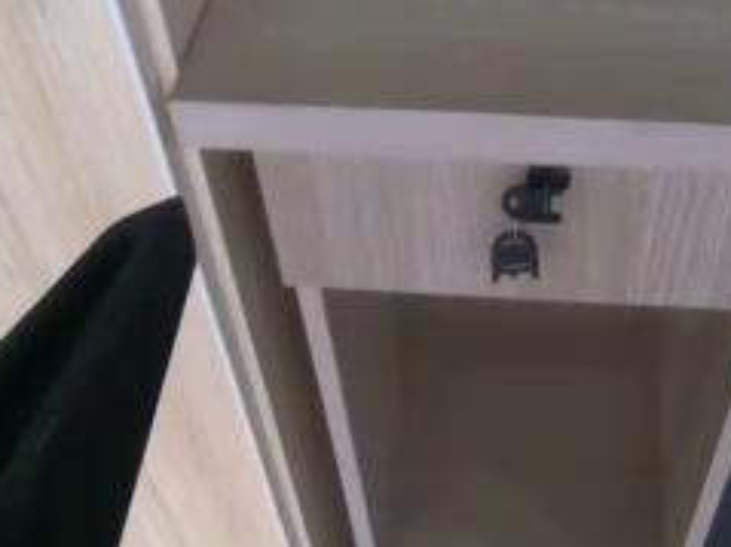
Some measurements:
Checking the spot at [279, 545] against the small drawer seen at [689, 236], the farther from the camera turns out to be the spot at [279, 545].
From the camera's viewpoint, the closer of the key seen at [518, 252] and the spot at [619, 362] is the key seen at [518, 252].
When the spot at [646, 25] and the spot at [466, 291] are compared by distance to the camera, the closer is the spot at [646, 25].
